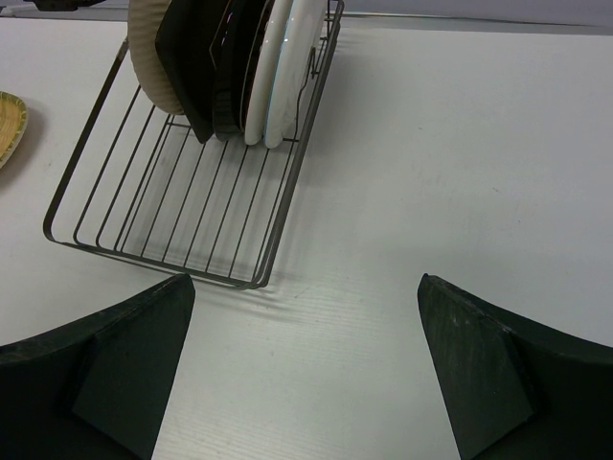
Prompt: distance camera pixel (144,275)
1. 22.8cm
2. 101.1cm
3. 213.1cm
4. 48.0cm
Response: 4. 48.0cm

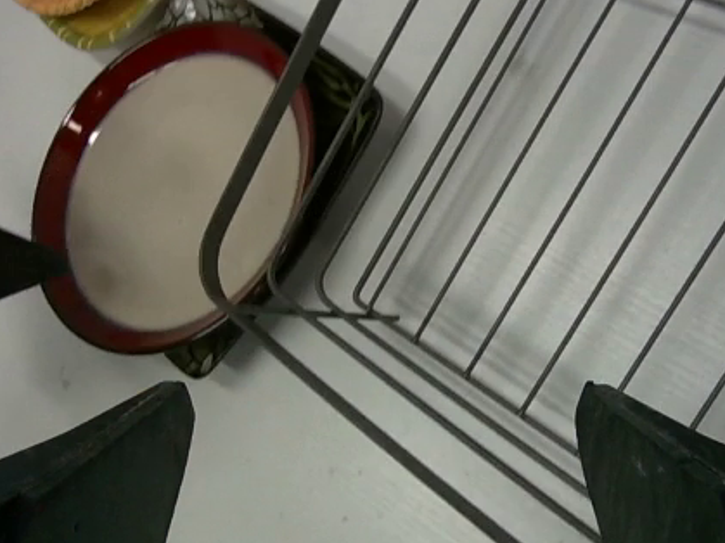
Prompt: distance camera pixel (504,436)
1. 14.3cm
2. 3.0cm
3. 31.4cm
4. 6.5cm
Response: 3. 31.4cm

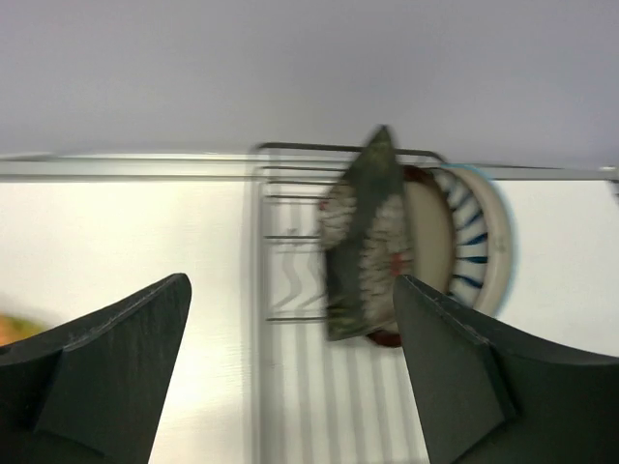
Prompt: distance camera pixel (163,123)
1. 73.5cm
2. 48.7cm
Response: 2. 48.7cm

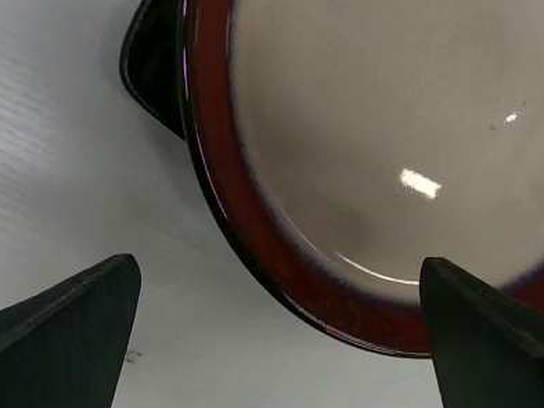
Prompt: distance camera pixel (406,234)
1. 19.1cm
2. 33.1cm
3. 57.4cm
4. 11.0cm
Response: 1. 19.1cm

